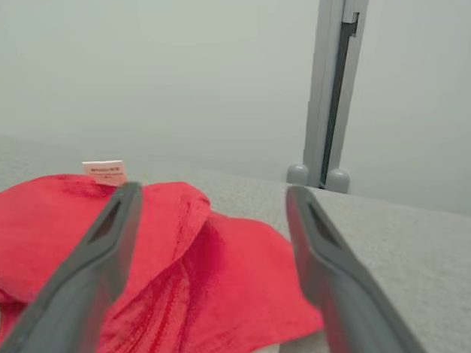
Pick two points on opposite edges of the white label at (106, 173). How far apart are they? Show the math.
Actual size ≈ 2.6 cm
Endpoints: (86, 173), (125, 173)
Size in the image = 125 - 86 = 39 px
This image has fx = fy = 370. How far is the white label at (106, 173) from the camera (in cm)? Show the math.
Depth = focal length * actual size / size in the image = 370 * 2.6 / 39 = 24.7 cm
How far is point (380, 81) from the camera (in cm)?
54.7
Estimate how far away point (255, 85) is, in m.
0.620
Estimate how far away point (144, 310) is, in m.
0.183
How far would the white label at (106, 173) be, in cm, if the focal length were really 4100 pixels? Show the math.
Depth = focal length * actual size / size in the image = 4100 * 2.6 / 39 = 273.3 cm
